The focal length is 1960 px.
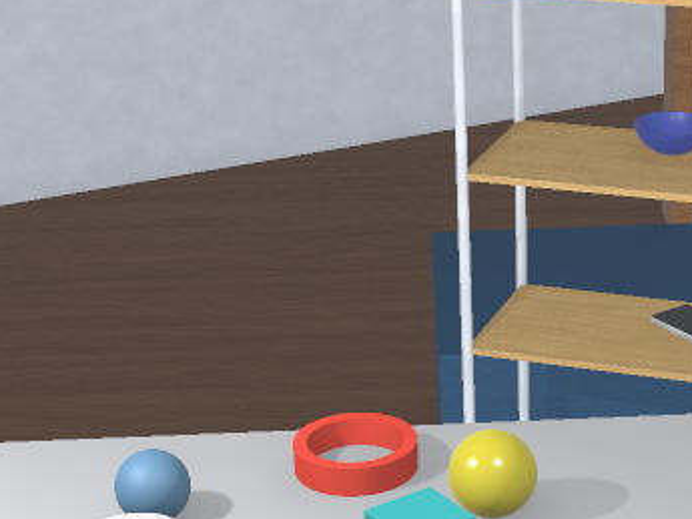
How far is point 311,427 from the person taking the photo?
1556 millimetres

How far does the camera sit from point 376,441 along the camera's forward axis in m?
1.571

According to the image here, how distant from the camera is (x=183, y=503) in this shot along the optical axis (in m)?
1.459

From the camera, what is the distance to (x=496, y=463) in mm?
1416

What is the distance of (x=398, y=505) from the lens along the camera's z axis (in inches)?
53.65

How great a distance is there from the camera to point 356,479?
4.890 ft
